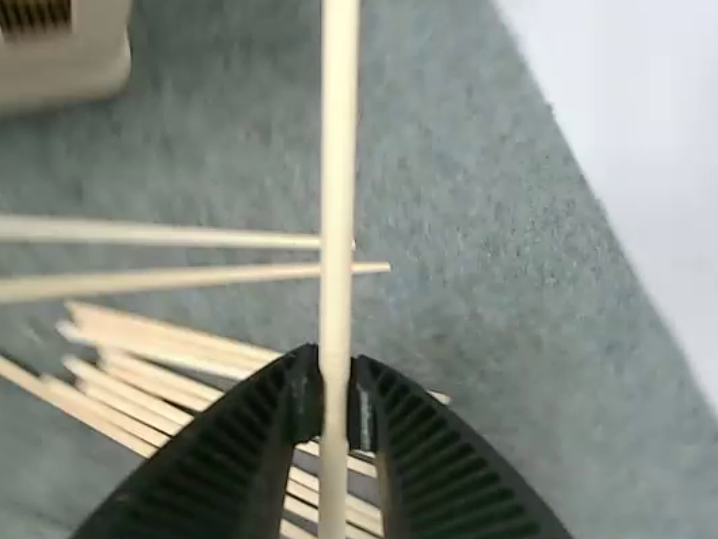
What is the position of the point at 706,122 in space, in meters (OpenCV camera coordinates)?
(0.194, -0.082, 0.343)

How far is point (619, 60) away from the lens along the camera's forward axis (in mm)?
358

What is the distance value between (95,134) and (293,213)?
10.1 centimetres

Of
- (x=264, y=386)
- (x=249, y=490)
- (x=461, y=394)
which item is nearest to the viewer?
(x=249, y=490)

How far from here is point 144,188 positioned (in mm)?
294

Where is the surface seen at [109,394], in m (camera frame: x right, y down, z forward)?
(-0.111, 0.056, 0.275)

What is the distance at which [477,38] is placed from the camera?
379mm

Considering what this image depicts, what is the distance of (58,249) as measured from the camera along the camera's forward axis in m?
0.275

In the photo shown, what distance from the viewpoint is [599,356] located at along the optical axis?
0.397m

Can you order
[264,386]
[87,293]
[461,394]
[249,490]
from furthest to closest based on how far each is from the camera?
[461,394], [87,293], [264,386], [249,490]

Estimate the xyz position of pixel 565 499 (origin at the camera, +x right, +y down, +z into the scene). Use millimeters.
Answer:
(125, 139, 374)

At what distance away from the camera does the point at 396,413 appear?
11.2cm

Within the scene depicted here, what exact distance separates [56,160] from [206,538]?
0.810 ft

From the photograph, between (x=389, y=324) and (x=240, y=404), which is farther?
(x=389, y=324)

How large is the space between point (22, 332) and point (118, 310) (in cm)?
3.9

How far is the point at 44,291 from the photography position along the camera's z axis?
27.0 cm

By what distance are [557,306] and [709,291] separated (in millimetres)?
103

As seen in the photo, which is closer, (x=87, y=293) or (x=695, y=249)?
(x=87, y=293)

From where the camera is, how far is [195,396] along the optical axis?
0.948 ft

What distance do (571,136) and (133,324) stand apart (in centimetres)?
29.1

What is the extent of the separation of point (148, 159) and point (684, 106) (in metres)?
0.292

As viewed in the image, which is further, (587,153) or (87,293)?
(587,153)

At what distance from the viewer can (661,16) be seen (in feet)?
1.071
